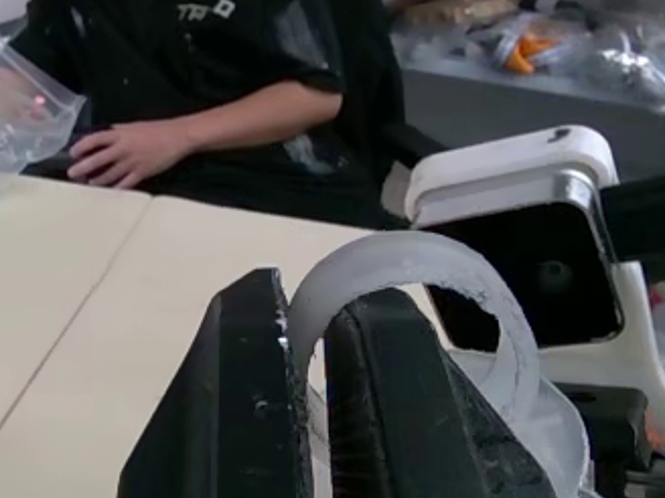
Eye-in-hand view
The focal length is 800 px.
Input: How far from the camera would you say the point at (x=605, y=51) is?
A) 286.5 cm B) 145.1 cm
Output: B)
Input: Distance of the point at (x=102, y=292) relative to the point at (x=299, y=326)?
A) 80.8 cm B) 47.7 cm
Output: B)
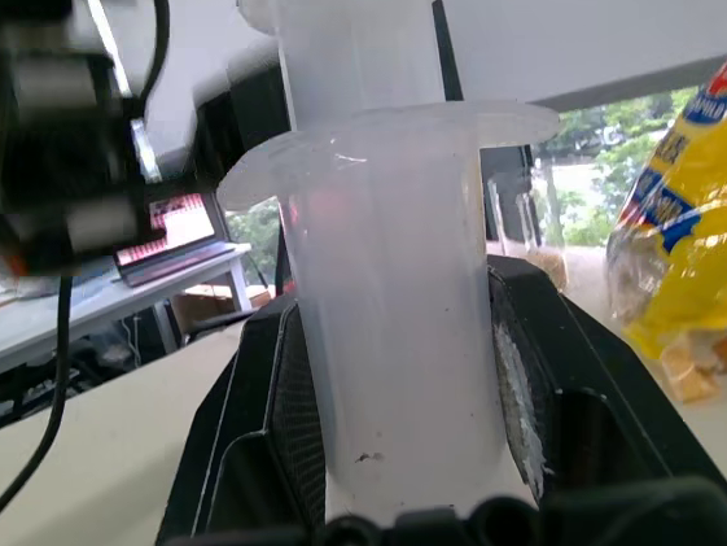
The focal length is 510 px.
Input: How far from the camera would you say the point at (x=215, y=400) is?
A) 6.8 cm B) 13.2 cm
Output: A)
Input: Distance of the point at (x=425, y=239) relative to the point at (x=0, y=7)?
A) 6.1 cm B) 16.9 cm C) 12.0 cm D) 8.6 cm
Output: C)
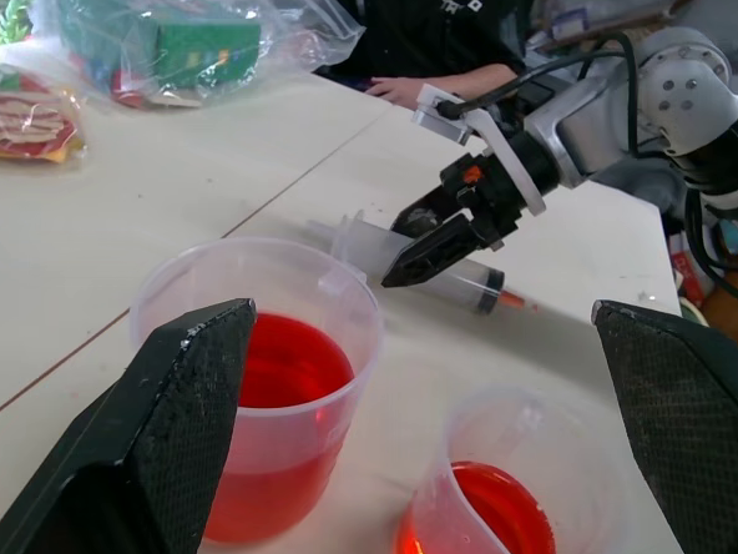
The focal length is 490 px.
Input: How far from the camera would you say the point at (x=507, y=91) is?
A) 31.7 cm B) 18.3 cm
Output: A)
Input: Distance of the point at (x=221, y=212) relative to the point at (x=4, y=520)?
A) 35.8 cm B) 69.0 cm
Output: A)
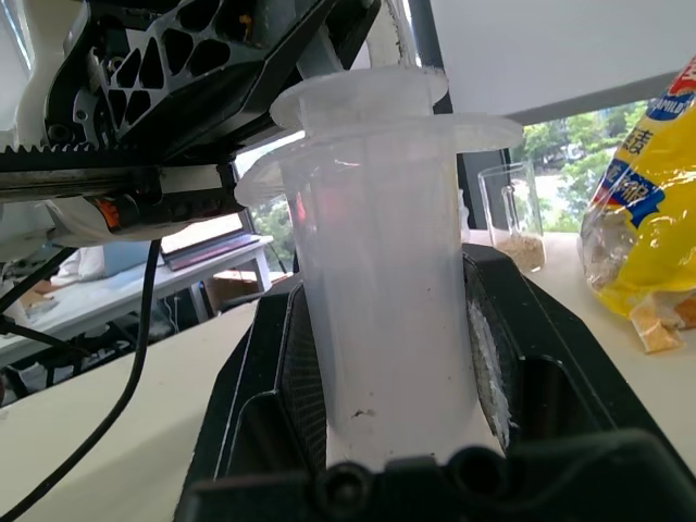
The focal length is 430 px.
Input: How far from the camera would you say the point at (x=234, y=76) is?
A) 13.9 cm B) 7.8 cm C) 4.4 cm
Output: B)
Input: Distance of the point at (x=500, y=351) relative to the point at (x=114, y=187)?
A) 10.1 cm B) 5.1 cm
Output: A)
